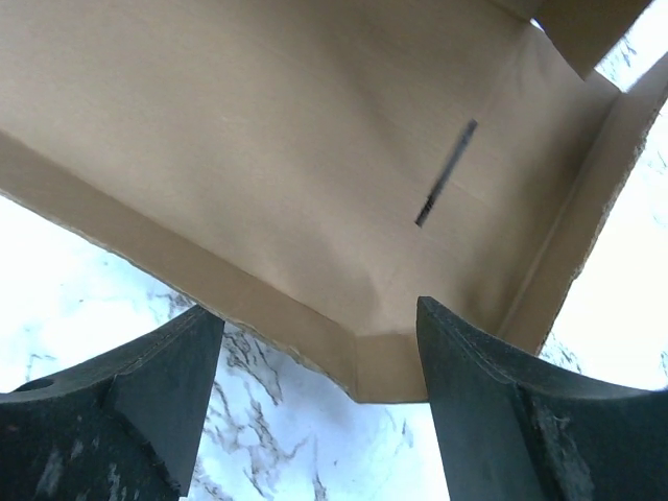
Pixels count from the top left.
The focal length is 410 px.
camera-to-spot at (114,475) distance (cm):
7.5
nearest pick (the spot at (631,33), the spot at (283,152)):
spot at (283,152)
sensor-to-spot at (383,113) distance (cm):
20.7
measured distance the spot at (383,113) to the spot at (348,440) (cm):
16.4
camera range to the spot at (399,409) (cm):
20.6
